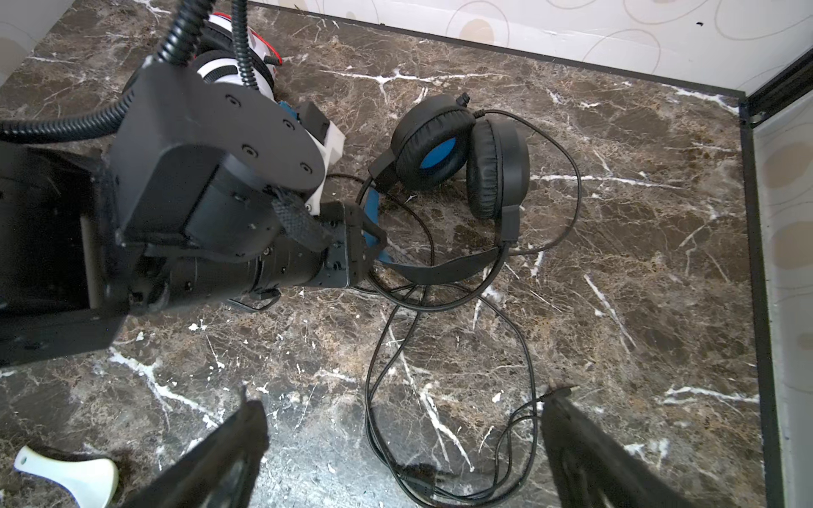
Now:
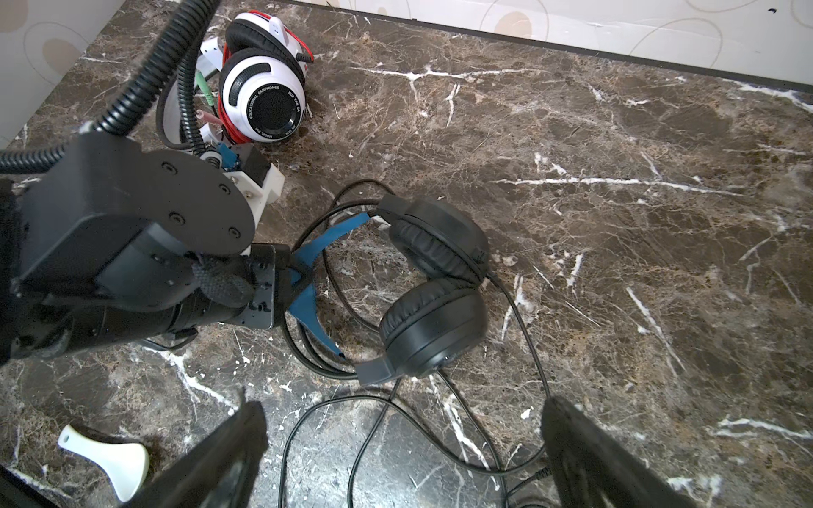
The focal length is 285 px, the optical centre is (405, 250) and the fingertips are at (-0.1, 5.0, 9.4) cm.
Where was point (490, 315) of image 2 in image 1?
[461, 307]
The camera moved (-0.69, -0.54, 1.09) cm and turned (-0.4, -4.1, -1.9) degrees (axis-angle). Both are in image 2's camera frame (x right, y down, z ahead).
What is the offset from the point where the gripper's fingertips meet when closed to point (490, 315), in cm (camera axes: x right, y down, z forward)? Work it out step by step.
Same point in image 1: (461, 307)
Lens distortion: small, but non-square pixels can throw off triangulation
Depth ≈ 31.0 cm
Right of the camera ≈ 9.1 cm
Down from the camera ≈ 6.6 cm
From the fingertips = (right, down, depth) − fingertips = (9.1, 6.6, 31.0) − (-0.1, 5.0, 9.4) = (9.2, 1.6, 21.6) cm
Between the fingers? no
